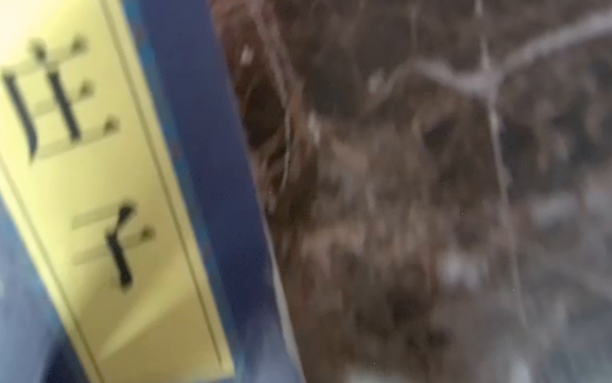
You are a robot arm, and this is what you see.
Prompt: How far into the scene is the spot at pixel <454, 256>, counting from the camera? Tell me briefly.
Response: Around 10.6 cm.

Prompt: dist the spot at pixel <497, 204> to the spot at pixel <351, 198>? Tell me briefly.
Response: Roughly 2.7 cm in a straight line.

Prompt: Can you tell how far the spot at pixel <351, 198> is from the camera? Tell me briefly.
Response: Its depth is about 10.8 cm.

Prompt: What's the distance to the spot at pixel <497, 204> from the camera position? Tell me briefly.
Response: The depth is 10.2 cm.

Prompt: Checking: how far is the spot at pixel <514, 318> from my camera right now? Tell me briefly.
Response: Around 10.5 cm.

